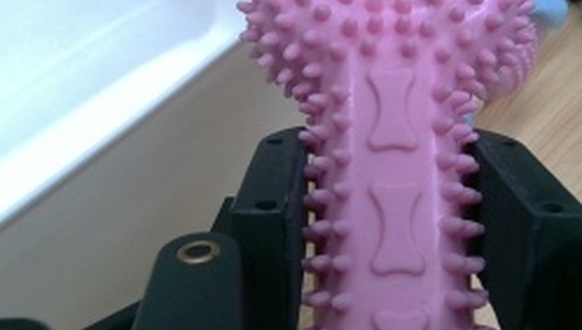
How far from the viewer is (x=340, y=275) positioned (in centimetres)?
7.4

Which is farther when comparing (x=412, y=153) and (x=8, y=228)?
(x=8, y=228)

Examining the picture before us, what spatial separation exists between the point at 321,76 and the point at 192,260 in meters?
0.037

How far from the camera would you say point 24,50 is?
29.5 cm

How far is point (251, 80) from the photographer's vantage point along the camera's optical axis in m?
0.162

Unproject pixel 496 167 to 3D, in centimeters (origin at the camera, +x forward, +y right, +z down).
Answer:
(8.0, 3.3, 0.0)

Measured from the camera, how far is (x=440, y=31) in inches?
3.27

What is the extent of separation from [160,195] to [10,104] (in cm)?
17.7

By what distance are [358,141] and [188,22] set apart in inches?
10.41

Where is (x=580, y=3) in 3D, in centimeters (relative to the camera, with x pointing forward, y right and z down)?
(32.7, 20.0, -11.1)

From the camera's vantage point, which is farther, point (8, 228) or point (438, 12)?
point (8, 228)

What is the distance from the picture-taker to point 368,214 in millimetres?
76

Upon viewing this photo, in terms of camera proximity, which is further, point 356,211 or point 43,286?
point 43,286

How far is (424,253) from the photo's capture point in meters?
0.073

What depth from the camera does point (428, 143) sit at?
8.0 cm

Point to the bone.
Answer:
(391, 150)

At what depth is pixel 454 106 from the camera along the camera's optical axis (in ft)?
0.273

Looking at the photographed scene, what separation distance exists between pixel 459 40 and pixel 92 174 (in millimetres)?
93
